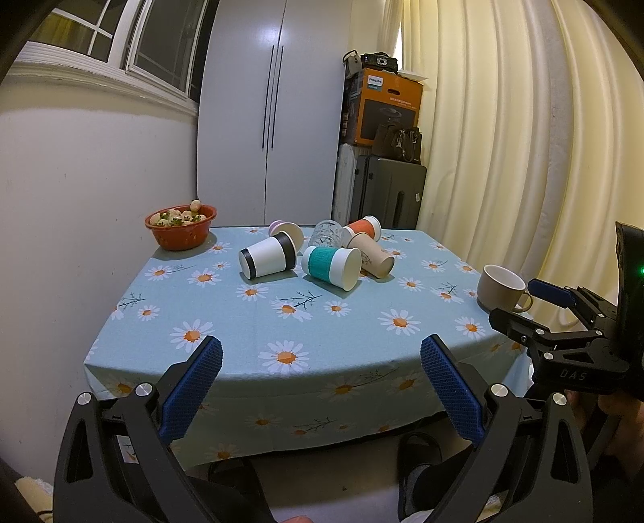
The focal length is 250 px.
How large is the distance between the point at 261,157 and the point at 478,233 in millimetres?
1424

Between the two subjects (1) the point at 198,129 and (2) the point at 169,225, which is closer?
(2) the point at 169,225

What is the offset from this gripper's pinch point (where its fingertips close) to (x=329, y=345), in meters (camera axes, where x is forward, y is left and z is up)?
(0.182, -0.008, -0.064)

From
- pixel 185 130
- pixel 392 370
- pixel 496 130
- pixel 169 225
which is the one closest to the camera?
pixel 392 370

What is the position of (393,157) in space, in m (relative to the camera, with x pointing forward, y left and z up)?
(1.289, -0.403, 0.643)

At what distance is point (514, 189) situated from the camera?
0.786 m

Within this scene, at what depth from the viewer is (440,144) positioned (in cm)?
118.9

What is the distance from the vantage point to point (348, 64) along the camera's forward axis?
1274 mm

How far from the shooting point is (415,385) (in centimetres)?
33.9

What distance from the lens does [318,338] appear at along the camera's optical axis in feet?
1.059

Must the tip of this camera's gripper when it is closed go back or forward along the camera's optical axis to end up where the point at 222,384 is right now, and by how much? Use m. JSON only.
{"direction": "forward", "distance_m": 0.117}

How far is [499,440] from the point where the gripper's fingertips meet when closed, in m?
0.101

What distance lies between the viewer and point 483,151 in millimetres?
941

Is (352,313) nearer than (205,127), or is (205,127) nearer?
(352,313)

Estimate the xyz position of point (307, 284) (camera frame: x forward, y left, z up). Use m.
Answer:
(0.442, 0.029, -0.027)

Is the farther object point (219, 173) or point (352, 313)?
point (219, 173)

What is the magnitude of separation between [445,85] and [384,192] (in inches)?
31.43

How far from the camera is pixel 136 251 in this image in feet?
2.577

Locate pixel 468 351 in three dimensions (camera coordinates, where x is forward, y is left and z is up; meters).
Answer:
(0.333, -0.231, -0.131)

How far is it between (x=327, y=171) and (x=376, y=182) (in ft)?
1.732

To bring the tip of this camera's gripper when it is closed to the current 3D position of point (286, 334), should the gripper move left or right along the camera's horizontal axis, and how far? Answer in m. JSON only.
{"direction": "left", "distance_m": 0.049}

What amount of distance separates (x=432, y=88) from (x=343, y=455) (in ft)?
6.064

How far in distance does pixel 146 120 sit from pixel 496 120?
1.540 meters

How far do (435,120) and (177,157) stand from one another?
4.974 feet

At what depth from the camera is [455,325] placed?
366 millimetres

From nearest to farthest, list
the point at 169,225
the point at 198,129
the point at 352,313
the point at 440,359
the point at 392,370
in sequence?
the point at 440,359 < the point at 392,370 < the point at 352,313 < the point at 169,225 < the point at 198,129

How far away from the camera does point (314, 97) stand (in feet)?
4.664
